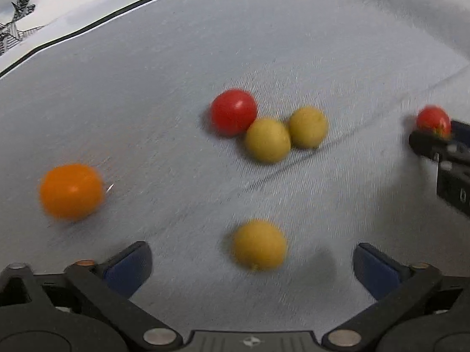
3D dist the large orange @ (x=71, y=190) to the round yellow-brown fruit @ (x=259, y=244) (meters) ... 0.108
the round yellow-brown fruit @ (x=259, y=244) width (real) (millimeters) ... 27
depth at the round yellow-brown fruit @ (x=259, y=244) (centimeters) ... 14.9
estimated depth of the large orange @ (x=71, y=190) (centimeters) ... 15.6
